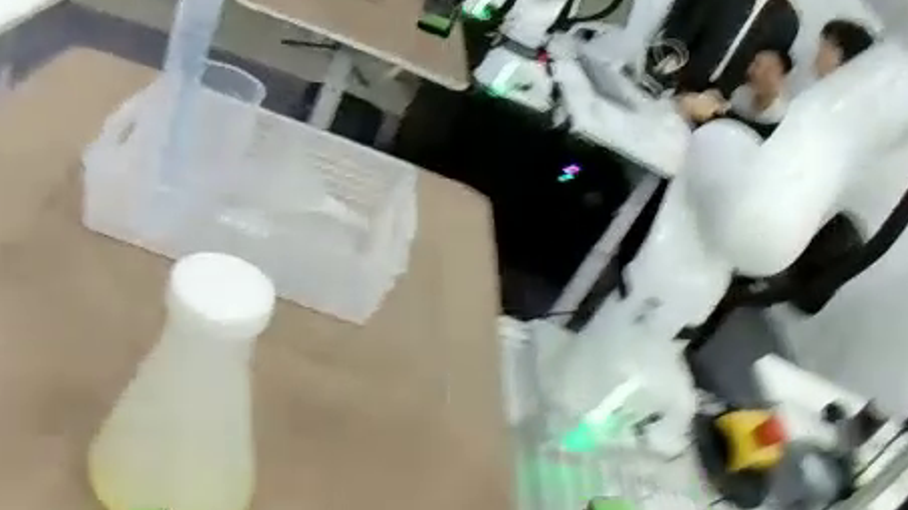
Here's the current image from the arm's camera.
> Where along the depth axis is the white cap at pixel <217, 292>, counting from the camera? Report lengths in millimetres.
346 mm
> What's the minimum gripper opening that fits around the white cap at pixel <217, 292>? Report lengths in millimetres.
53 mm
